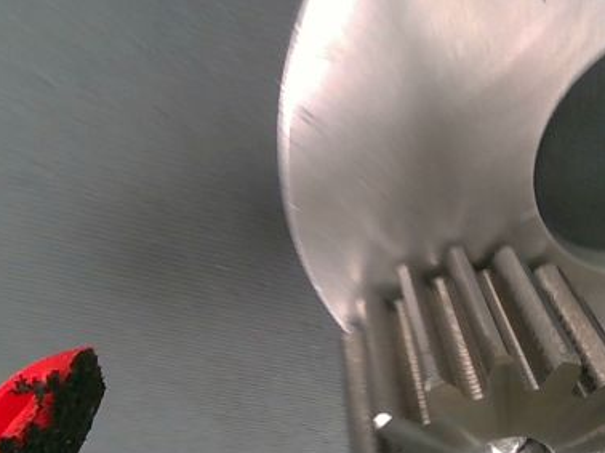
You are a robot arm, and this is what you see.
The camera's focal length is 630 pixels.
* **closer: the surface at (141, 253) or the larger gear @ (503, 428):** The larger gear @ (503, 428)
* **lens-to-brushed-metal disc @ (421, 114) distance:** 4.0 inches
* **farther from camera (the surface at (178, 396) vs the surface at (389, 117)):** The surface at (178, 396)
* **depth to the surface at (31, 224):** 4.7 inches
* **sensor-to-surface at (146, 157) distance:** 4.4 inches
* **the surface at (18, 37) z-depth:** 4.0 inches
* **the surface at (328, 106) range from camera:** 4.0 inches
